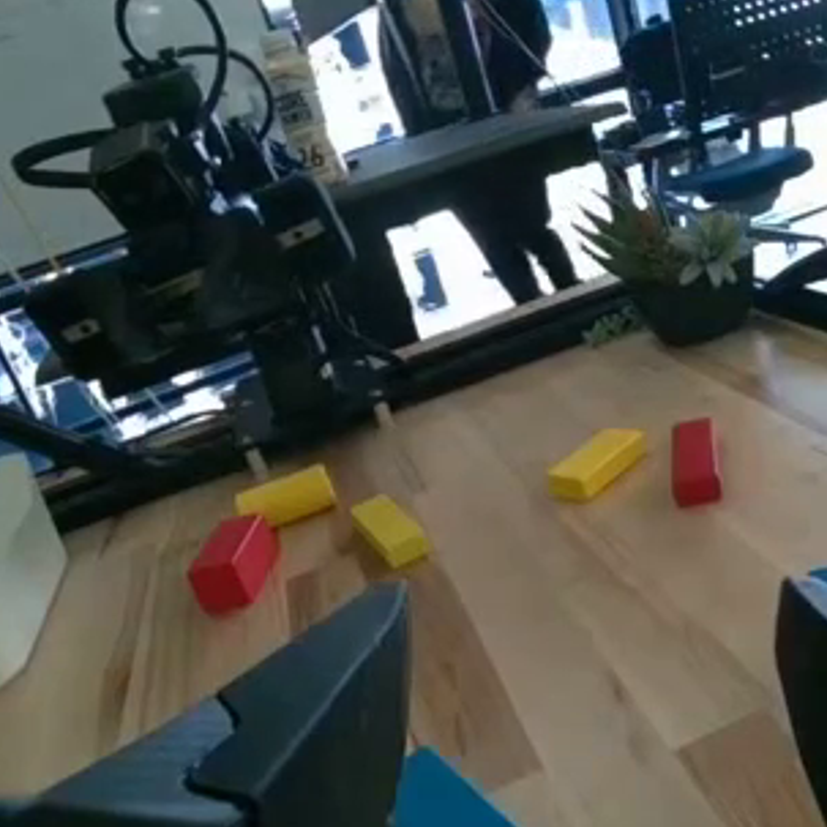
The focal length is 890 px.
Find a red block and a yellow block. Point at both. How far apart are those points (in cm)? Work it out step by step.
Red block: pixel (236, 560), depth ~ 49.8 cm
Yellow block: pixel (579, 476), depth ~ 51.1 cm
Gap in the image plane ~ 20.0 cm
Depth gap = 51.1 - 49.8 = 1.3 cm
Total distance = sqrt(gap in the image plane**2 + depth gap**2) = sqrt(20.0**2 + 1.3**2) = 20.0 cm
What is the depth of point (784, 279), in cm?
68.6
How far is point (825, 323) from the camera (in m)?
0.649
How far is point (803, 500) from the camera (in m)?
0.449
